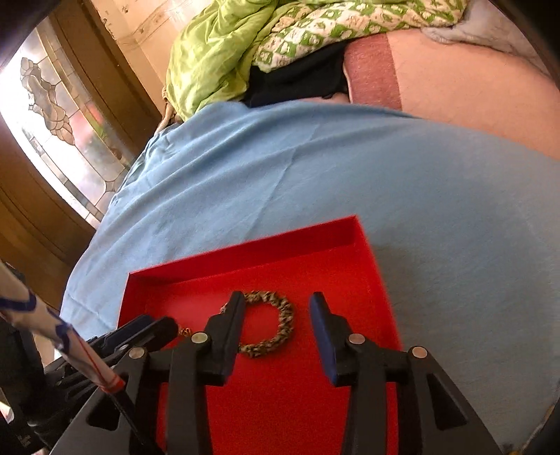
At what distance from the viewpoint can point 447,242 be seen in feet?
0.486

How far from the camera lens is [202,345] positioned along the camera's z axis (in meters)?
0.071

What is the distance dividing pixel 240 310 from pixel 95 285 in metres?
0.327

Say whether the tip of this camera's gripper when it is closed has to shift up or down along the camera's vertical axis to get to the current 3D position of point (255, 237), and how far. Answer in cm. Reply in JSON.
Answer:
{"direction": "up", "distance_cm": 4.0}

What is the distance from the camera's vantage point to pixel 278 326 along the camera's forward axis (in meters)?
0.154

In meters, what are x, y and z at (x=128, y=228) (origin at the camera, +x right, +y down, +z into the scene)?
(-0.250, -0.022, 0.301)

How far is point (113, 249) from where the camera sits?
0.280 m

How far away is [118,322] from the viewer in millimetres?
161

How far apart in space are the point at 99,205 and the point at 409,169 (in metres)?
1.000

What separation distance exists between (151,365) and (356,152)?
0.298 metres

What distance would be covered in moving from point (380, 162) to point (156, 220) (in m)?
0.313

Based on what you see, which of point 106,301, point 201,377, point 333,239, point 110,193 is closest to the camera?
point 201,377

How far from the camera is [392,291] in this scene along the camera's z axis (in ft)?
0.481

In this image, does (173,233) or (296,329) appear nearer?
(296,329)

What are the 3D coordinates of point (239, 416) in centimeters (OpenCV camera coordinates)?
(-2.7, 13.1, 12.0)

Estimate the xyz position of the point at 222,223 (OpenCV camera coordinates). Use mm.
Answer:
(-64, -21, 248)

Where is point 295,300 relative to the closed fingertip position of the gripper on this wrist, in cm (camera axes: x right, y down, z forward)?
(1.4, 1.0, 3.6)

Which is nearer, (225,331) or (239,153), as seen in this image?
(225,331)

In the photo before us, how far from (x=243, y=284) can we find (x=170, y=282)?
0.288 feet

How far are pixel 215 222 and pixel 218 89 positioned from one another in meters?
0.361

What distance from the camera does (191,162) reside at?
1.074 feet

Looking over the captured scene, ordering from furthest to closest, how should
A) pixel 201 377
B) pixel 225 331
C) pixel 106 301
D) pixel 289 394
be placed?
pixel 106 301, pixel 289 394, pixel 225 331, pixel 201 377

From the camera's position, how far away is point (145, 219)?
11.13 inches

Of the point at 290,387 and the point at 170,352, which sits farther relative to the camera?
the point at 290,387

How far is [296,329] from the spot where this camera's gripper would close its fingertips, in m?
0.039

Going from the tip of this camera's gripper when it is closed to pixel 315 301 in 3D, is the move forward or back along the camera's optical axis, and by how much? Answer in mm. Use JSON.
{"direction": "back", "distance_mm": 22}

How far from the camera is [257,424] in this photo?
0.113 meters
